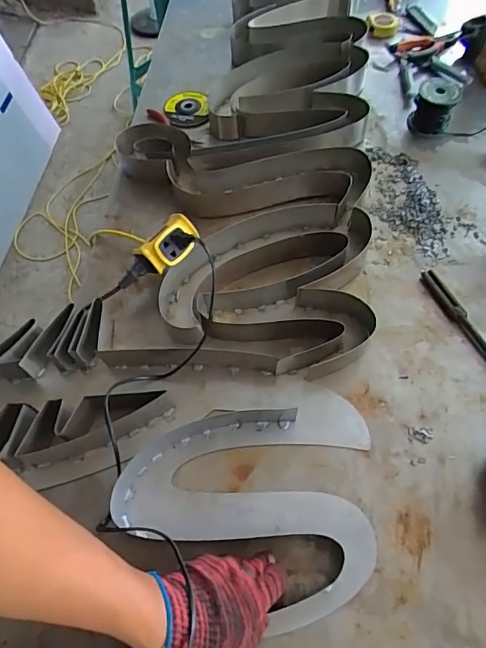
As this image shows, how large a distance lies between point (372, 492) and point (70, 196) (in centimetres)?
168.6

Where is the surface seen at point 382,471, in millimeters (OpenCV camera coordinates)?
(163, 173, 541)

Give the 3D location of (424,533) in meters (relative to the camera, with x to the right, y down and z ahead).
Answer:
(0.198, 0.230, 0.504)

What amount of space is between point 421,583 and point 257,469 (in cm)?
20.7

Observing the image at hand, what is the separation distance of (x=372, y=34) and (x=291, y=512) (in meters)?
1.00

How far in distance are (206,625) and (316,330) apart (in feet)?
1.14

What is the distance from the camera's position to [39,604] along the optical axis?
322mm

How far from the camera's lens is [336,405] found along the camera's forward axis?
578 millimetres

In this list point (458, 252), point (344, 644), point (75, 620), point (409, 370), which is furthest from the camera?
point (458, 252)

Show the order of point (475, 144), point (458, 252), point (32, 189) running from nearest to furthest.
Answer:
point (458, 252)
point (475, 144)
point (32, 189)

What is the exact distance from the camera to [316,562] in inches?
19.62

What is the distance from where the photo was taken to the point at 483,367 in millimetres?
598

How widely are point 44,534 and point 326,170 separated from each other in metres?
0.65

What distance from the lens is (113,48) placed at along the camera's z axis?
2315 millimetres

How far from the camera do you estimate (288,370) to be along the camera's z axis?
1.979ft

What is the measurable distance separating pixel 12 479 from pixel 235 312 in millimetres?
389

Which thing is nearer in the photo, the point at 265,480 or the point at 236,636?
the point at 236,636

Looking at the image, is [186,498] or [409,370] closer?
[186,498]

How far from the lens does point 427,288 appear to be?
0.67 m

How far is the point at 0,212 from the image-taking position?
1766 mm

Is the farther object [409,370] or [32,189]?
[32,189]

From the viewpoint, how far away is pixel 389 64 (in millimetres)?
947

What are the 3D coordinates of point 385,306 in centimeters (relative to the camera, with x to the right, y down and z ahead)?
(20.1, -2.4, 65.2)
